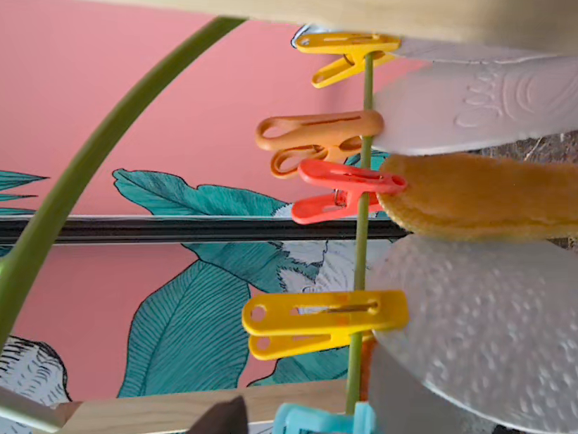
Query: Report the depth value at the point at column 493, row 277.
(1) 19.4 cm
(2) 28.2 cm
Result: (1) 19.4 cm
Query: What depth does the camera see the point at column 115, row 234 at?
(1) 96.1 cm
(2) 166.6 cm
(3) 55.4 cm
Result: (1) 96.1 cm
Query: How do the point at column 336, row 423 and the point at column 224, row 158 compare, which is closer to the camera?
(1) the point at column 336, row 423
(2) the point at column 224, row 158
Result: (1) the point at column 336, row 423
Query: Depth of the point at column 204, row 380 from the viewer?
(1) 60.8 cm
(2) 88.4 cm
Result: (2) 88.4 cm
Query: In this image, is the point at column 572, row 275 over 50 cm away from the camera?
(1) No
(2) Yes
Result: (1) No
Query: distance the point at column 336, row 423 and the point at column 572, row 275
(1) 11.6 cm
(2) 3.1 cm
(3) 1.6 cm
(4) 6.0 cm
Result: (1) 11.6 cm
